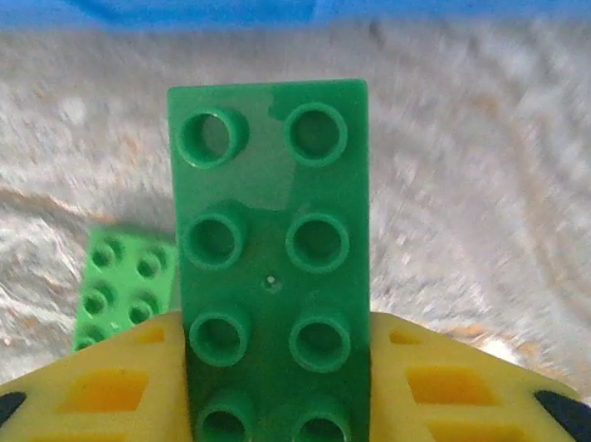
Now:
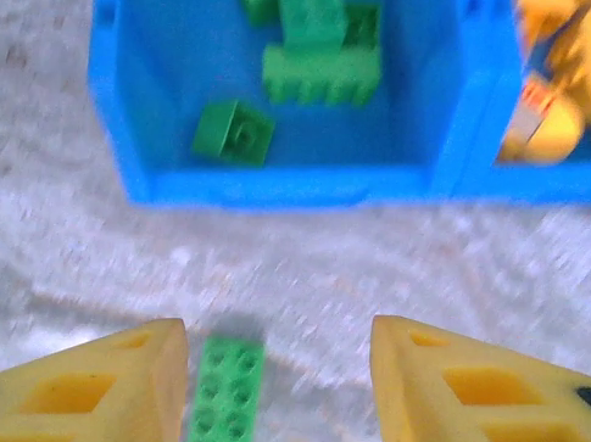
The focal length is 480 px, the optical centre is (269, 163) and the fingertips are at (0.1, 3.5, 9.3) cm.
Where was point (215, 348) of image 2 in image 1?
[104, 242]
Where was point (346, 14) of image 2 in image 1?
out of view
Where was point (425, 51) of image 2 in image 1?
out of view
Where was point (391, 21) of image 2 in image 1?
out of view
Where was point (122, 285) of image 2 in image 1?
out of view
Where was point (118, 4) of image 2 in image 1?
out of view
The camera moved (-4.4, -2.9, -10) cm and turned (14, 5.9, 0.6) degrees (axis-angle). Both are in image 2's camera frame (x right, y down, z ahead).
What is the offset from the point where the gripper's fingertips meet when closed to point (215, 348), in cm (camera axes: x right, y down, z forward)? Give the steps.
Match in image 1: (104, 242)
Lens distortion: small
Without the rotation = (104, 242) rotated by (-14, -5.9, -0.6) degrees = (32, 379)
Disparity in x = 32 - 215 = -183 px
Pixels from centre = 32 - 269 = -237 px
Depth = (focal length * move right - pixels from centre * move ahead) / disparity = (480 * (-4.4) - (-237) * (-10)) / (-183) = (-2112 - 2370) / (-183) = -4482 / (-183) = 24.5 cm
Right of the camera = (x - centre x) * depth / focal length = (215 - 269) * 24.5 / 480 = -2.8 cm
Down from the camera = (y - centre y) * depth / focal length = (348 - 163) * 24.5 / 480 = 9.4 cm
Offset = (right, down, depth) - fingertips = (-2.8, 9.4, 24.5) - (0.1, 3.5, 9.3) = (-2.9, 5.9, 15.2) cm
Would the fingertips close on that exact spot? no
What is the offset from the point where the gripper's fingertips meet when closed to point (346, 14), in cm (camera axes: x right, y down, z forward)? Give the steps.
Match in image 1: out of view, so can't triangulate
Depth ~ 28.1 cm
Right of the camera = (x - centre x) * depth / focal length = (346 - 269) * 28.1 / 480 = 4.5 cm
Down from the camera = (y - centre y) * depth / focal length = (14 - 163) * 28.1 / 480 = -8.7 cm
Offset = (right, down, depth) - fingertips = (4.5, -8.7, 28.1) - (0.1, 3.5, 9.3) = (4.4, -12.2, 18.8) cm
Would the fingertips close on that exact spot? no
